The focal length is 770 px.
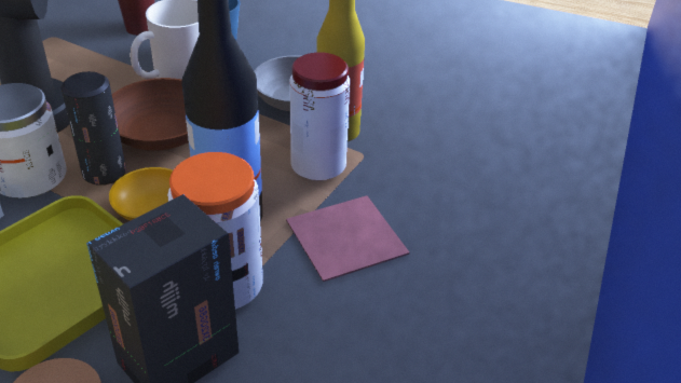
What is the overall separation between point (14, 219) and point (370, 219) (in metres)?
0.41

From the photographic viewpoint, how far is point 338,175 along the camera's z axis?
0.96m

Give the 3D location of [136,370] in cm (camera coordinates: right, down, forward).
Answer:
(-18.4, 16.2, 69.2)

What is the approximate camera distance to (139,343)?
0.64 metres

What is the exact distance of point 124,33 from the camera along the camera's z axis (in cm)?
121.9

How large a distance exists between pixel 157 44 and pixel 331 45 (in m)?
0.27

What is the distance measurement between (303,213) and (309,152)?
7.4cm

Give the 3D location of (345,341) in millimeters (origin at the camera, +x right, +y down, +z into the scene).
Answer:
(5, 150, 766)

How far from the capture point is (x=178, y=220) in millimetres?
655

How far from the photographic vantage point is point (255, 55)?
1181 mm

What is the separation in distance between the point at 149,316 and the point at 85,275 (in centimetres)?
22.2

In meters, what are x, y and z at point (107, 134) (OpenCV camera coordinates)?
(-0.272, -0.067, 0.891)

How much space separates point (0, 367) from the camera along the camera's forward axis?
72.5 centimetres

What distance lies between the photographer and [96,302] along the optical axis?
0.79m

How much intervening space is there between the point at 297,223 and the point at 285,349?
17.8 centimetres

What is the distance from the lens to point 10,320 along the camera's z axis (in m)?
0.77

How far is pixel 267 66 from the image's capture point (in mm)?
1098

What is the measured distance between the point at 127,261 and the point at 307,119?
1.100 ft
